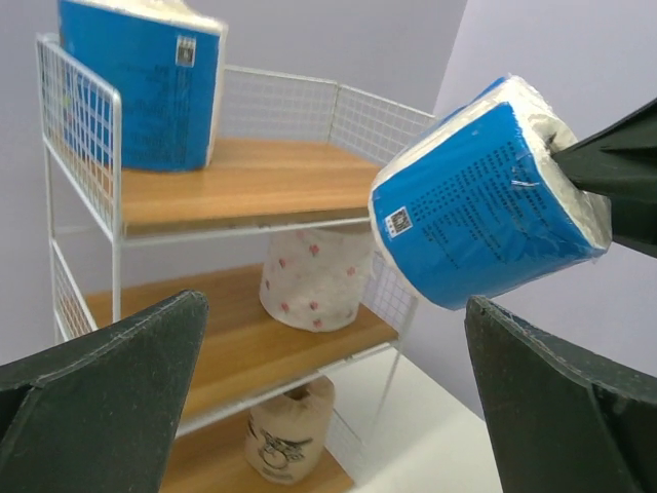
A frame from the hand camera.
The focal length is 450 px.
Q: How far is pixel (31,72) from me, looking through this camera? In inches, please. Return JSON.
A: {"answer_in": 16.4}
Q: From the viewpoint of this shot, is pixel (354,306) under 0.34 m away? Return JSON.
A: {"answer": false}
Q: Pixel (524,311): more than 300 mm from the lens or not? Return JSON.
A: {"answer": true}
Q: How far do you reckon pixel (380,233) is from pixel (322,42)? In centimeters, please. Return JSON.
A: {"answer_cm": 44.0}
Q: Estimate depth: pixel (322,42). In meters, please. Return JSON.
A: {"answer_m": 0.609}
